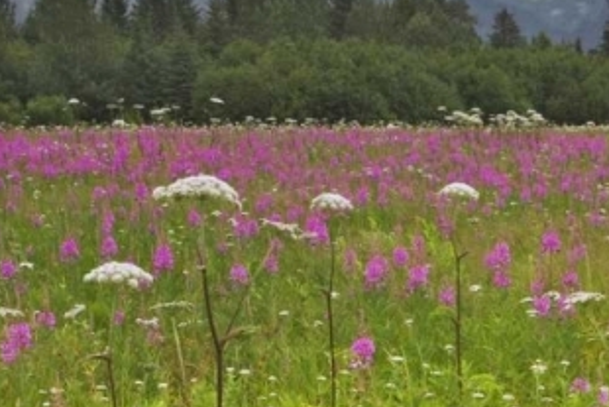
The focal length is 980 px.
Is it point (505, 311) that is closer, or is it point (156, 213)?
point (505, 311)

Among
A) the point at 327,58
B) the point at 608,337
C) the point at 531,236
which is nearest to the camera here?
the point at 608,337

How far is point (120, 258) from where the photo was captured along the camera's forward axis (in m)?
10.0

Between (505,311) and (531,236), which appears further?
(531,236)

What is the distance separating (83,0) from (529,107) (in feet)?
72.7

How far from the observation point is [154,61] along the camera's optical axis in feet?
141

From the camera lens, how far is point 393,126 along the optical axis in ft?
77.4

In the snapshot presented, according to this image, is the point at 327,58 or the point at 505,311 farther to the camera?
the point at 327,58

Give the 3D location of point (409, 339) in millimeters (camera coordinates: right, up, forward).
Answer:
(821, -1060, 7600)

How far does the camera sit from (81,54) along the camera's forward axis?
1806 inches

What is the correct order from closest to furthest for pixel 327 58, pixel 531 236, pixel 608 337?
pixel 608 337 < pixel 531 236 < pixel 327 58

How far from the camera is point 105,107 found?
41.8 metres

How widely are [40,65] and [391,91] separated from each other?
17349 millimetres

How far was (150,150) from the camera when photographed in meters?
15.9

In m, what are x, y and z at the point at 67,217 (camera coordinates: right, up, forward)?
(-2.71, -0.18, 11.81)

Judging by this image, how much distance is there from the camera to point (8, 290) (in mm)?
8917

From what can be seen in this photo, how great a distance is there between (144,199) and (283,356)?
17.5 ft

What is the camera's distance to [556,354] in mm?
7187

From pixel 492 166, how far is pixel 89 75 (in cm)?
3292

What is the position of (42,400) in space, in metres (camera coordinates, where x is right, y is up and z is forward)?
(-1.75, -1.33, 6.76)

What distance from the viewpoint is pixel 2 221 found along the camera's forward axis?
11872mm

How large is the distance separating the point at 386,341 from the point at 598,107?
131ft

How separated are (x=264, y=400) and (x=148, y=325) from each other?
153cm
